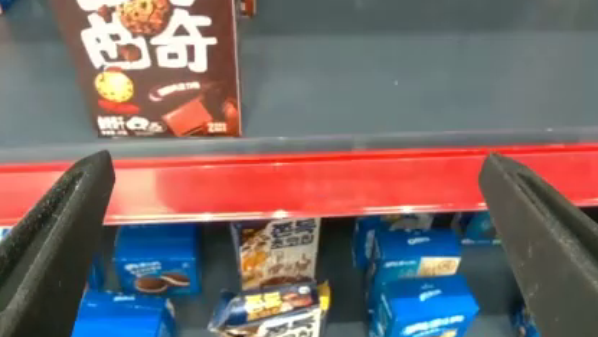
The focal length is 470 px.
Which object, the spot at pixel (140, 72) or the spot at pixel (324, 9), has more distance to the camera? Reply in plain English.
Between the spot at pixel (324, 9) and the spot at pixel (140, 72), the one that lies farther from the camera is the spot at pixel (324, 9).
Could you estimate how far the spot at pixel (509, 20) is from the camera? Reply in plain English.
The spot at pixel (509, 20) sits 39.4 cm from the camera.
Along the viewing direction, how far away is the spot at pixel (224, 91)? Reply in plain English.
The range from the camera to the spot at pixel (224, 91) is 27.7 cm.
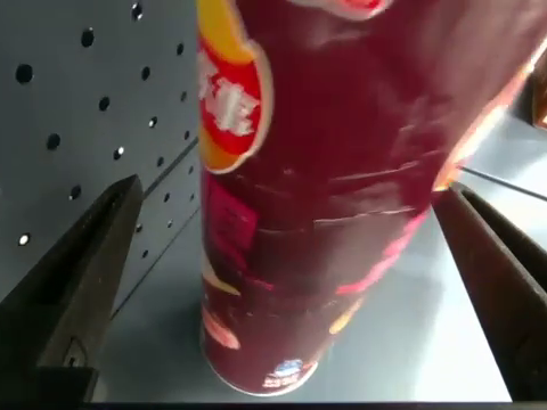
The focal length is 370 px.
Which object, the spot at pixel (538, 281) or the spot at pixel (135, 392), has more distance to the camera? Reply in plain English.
Between the spot at pixel (135, 392) and the spot at pixel (538, 281), the one that lies farther from the camera is the spot at pixel (135, 392).
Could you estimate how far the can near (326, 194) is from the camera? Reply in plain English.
The can near (326, 194) sits 7.2 cm from the camera.
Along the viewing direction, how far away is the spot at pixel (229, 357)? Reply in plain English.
The range from the camera to the spot at pixel (229, 357) is 15.0 cm.
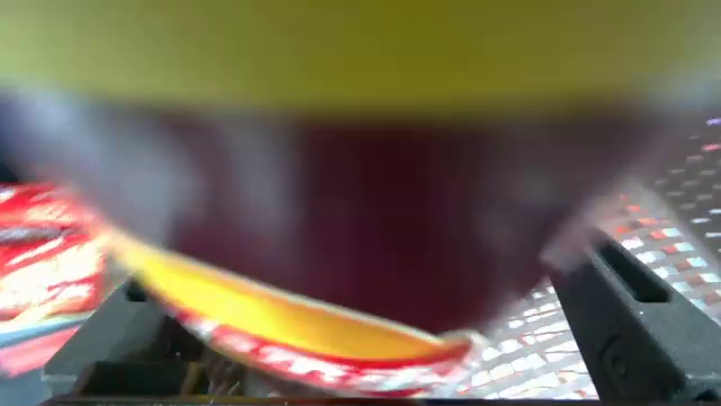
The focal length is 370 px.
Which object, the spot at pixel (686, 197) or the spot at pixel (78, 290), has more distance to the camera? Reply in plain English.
Between the spot at pixel (78, 290) and the spot at pixel (686, 197), the one that lies farther from the camera is the spot at pixel (78, 290).
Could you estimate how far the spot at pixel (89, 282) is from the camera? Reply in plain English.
The spot at pixel (89, 282) sits 41.4 cm from the camera.
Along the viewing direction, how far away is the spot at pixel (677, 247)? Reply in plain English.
The range from the camera to the spot at pixel (677, 247) is 24.2 cm.
